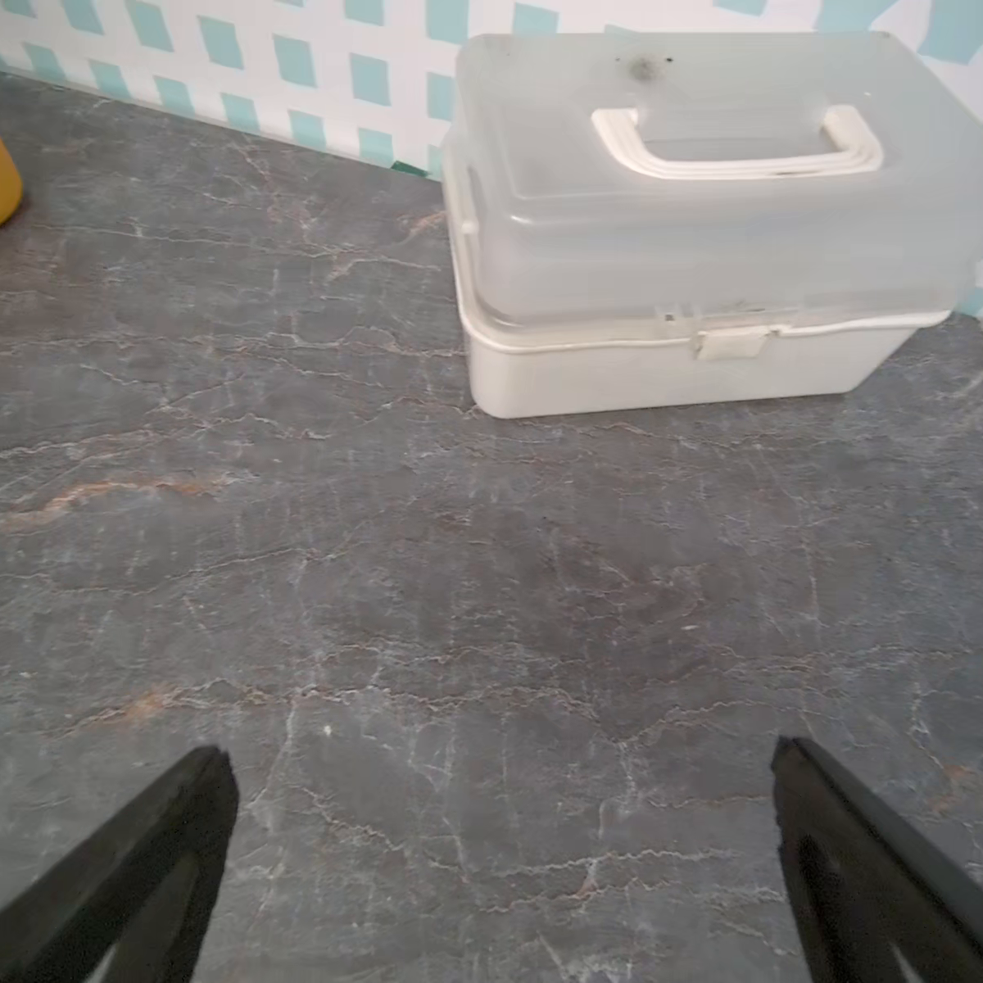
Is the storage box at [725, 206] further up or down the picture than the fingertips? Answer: up
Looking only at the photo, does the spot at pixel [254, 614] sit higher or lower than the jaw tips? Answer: higher
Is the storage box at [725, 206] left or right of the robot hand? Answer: right
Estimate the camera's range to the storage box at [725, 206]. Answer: roughly 232 mm
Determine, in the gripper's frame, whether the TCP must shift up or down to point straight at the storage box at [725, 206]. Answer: up
